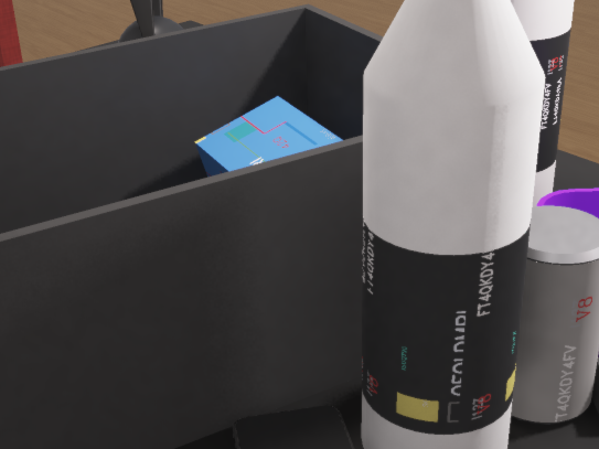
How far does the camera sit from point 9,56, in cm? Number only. 216.9
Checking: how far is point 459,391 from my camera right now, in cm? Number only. 53.6
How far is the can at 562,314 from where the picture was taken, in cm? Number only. 57.3
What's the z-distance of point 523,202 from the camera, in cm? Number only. 49.9
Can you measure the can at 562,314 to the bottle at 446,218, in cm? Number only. 12.9
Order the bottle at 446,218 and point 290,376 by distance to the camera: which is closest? bottle at 446,218
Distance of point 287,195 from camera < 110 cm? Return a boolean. true
